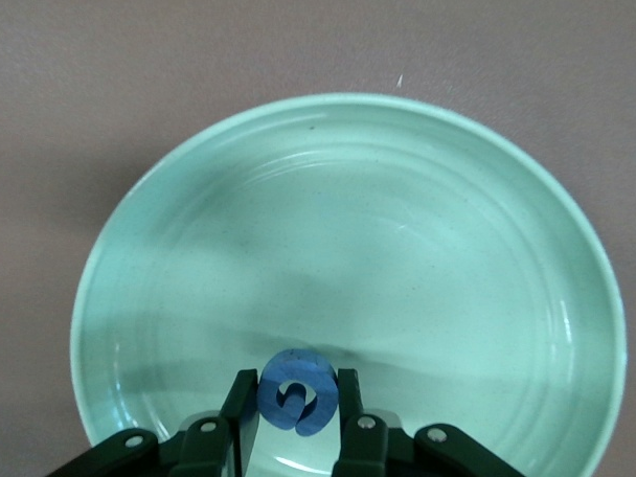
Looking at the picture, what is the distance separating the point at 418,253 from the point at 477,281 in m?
0.025

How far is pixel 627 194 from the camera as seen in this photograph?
0.497 feet

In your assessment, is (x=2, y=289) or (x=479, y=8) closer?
(x=479, y=8)

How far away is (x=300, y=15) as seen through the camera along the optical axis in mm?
146

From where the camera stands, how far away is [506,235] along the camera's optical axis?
14.6cm

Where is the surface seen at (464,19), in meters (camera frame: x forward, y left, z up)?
(0.144, -0.053, 0.078)

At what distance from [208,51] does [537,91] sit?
121 millimetres

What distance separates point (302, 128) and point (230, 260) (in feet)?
0.186

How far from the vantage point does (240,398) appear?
136 mm

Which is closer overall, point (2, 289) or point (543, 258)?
point (543, 258)

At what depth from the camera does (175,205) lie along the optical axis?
0.148m

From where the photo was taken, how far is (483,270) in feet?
0.496

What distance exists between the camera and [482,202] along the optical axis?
0.474 feet

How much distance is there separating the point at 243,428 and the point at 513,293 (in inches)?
4.25

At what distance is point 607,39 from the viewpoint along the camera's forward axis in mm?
143

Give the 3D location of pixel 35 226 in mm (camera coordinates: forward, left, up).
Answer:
(164, 114, 5)

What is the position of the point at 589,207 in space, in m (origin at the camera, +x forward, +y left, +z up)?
(0.153, -0.104, 0.012)

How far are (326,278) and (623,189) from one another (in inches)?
4.65

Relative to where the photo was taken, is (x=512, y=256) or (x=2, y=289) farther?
(x=2, y=289)

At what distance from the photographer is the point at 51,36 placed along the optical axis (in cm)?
15.1
